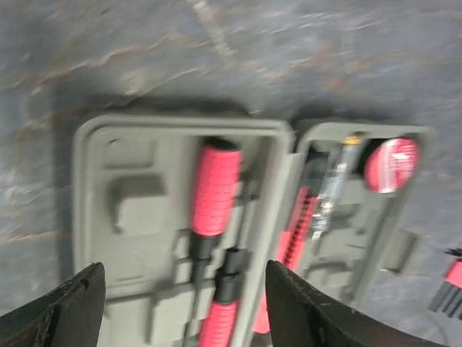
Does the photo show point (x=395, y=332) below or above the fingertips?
below
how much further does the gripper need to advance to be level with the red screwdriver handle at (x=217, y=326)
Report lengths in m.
0.041
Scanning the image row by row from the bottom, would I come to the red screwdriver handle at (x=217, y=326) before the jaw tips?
yes
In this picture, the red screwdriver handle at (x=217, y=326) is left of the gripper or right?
right
